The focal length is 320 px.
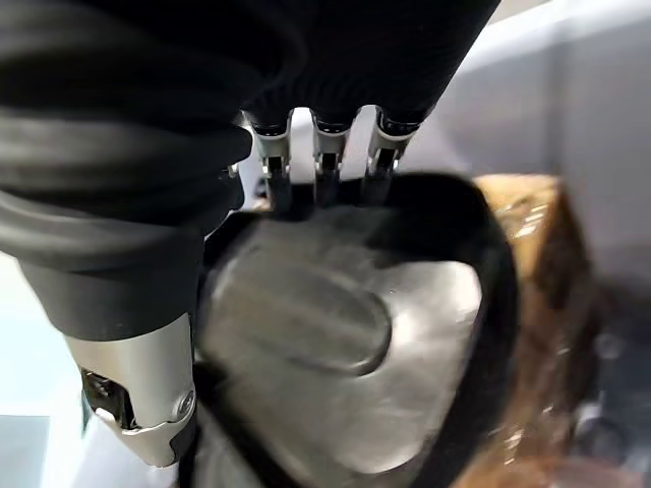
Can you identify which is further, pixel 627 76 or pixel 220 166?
pixel 627 76

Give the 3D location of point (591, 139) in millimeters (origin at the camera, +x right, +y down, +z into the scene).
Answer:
(102, -43, 115)

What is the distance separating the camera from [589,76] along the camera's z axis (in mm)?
103

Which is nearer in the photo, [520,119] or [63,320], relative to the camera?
[63,320]

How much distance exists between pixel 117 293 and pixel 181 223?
1.8 centimetres

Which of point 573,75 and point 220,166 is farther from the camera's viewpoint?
point 573,75

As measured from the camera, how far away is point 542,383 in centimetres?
12.4

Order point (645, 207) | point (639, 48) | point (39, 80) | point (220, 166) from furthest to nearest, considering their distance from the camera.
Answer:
point (645, 207), point (639, 48), point (220, 166), point (39, 80)

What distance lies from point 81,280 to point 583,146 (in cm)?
16.1

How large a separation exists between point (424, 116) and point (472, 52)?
4.4cm

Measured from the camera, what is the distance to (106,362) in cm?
6.5

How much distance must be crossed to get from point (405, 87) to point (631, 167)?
0.10 metres

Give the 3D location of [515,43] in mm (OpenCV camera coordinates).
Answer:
(71, -75, 111)

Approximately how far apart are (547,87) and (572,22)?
0.066 feet

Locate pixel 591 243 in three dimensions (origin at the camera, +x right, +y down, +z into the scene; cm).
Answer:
(12.1, -0.7, 13.7)

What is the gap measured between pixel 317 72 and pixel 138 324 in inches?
2.60

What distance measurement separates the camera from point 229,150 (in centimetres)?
6.2

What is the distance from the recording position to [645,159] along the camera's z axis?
0.357 feet

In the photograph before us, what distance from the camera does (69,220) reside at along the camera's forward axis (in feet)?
0.18

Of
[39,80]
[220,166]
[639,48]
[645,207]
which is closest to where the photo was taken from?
[39,80]

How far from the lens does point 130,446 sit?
0.269 ft

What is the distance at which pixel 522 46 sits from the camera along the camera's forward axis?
0.11 meters

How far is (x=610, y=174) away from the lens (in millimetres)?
118
